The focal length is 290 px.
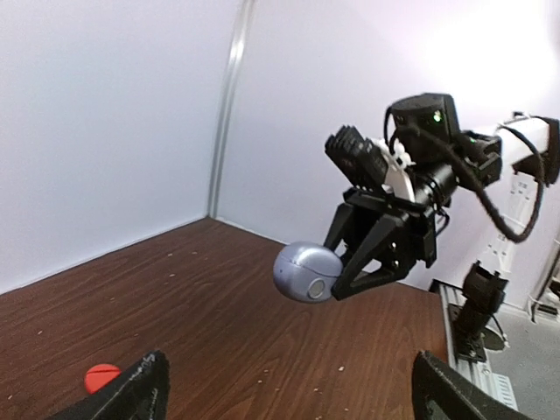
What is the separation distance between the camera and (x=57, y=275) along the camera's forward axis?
435mm

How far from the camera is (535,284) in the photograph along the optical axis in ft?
1.956

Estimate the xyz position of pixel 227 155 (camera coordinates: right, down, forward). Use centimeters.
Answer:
(-18.5, -19.8, 89.2)

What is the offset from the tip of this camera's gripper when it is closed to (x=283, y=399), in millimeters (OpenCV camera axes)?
(-7, 175, 232)

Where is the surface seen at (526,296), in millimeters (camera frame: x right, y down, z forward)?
(663, 214, 613)

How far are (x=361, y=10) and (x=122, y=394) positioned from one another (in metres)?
0.861

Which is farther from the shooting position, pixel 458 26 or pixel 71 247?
pixel 458 26

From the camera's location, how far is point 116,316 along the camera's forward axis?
0.393 meters

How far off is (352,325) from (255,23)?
85.6 cm

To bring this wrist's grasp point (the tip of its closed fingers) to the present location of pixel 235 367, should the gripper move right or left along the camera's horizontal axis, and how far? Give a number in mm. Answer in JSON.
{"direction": "left", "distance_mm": 71}

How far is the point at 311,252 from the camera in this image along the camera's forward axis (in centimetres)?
21.8

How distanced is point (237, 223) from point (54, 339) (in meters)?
0.671

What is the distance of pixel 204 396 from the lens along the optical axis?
0.992 ft

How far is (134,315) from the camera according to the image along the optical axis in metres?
0.407

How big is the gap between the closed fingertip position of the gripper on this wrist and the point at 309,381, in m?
0.318

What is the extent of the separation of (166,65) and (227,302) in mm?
552

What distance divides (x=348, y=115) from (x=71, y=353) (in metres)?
0.762

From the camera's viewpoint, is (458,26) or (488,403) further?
(458,26)

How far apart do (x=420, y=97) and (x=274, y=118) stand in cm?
58.2

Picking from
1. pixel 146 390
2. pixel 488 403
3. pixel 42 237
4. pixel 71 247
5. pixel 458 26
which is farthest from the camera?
pixel 458 26

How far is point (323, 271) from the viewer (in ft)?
0.726

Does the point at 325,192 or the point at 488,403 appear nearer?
the point at 488,403

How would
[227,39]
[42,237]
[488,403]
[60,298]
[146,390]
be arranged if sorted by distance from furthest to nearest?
[227,39] > [42,237] > [60,298] > [146,390] > [488,403]

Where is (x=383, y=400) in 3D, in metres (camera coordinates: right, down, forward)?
(0.133, 0.250, 0.339)

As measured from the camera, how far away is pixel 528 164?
397mm

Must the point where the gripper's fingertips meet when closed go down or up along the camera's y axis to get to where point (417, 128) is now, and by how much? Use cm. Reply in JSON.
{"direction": "up", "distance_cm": 14.1}

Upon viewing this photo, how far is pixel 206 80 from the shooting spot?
2.444ft
